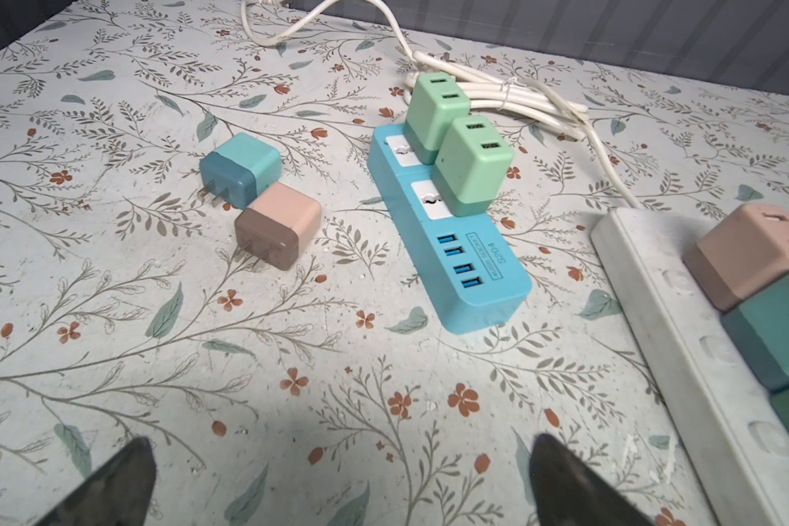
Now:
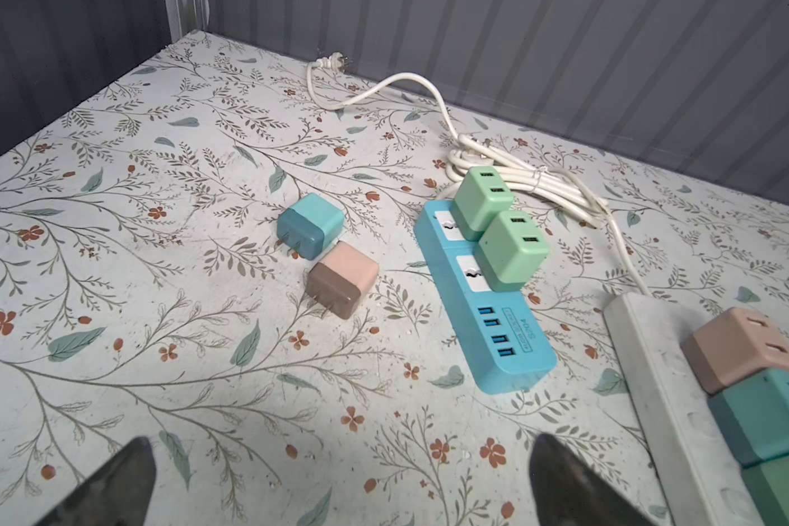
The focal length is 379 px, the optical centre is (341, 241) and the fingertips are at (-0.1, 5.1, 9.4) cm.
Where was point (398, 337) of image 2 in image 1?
[350, 283]
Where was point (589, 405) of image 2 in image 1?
[575, 332]
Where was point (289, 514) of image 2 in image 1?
[215, 503]
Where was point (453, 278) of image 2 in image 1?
[409, 208]
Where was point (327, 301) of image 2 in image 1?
[261, 251]
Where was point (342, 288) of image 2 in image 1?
[274, 233]
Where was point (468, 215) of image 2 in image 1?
[422, 133]
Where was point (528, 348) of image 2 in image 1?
[498, 275]
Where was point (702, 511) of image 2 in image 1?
[728, 453]
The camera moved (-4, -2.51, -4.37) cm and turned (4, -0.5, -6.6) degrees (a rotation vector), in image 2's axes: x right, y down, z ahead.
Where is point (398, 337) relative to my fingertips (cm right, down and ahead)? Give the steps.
Match in image 1: (350, 283)
Lens distortion: small
Without the rotation = (350, 283) rotated by (-4, 0.5, 6.6) degrees = (347, 311)
Disparity in x = 347 - 398 = -51 px
Pixels from centre = 347 - 341 = 6 px
Depth = (focal length · move right - pixels from centre · move ahead) / disparity = (379 · (-4) - 6 · (-4.37)) / (-51) = (-1516 - (-26.22)) / (-51) = -1489.78 / (-51) = 29.2 cm
Right of the camera ≈ 4.5 cm
Down from the camera ≈ 6.9 cm
From the fingertips = (right, down, depth) - fingertips = (4.5, 6.9, 29.2) - (-0.1, 5.1, 9.4) = (4.6, 1.8, 19.8) cm
Is that point where the fingertips would close? no
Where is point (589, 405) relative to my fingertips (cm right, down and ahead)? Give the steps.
Match in image 1: (575, 332)
Lens distortion: small
Without the rotation = (575, 332) rotated by (-4, 0.5, 6.6) degrees = (571, 389)
Disparity in x = 571 - 589 = -18 px
Pixels from centre = 571 - 341 = 230 px
Depth = (focal length · move right - pixels from centre · move ahead) / disparity = (379 · (-4) - 230 · (-4.37)) / (-18) = (-1516 - (-1005.1)) / (-18) = -510.9 / (-18) = 28.4 cm
Right of the camera ≈ 18.7 cm
Down from the camera ≈ 11.4 cm
From the fingertips = (right, down, depth) - fingertips = (18.7, 11.4, 28.4) - (-0.1, 5.1, 9.4) = (18.8, 6.3, 19.0) cm
Is that point where the fingertips would close? no
